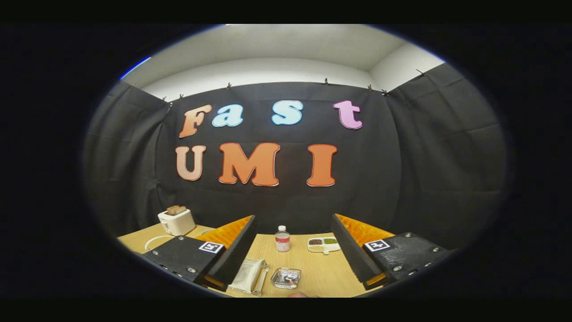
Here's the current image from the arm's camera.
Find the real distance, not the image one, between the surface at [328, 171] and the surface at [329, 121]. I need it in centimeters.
Estimated: 32.2 cm.
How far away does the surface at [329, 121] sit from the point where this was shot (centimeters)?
Estimated at 78.2 cm.
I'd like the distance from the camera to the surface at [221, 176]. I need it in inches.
Close to 30.6 in.
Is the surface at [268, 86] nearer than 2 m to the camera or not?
Yes.
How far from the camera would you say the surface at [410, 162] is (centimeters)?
Approximately 70.1 cm.
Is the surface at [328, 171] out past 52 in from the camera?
No.
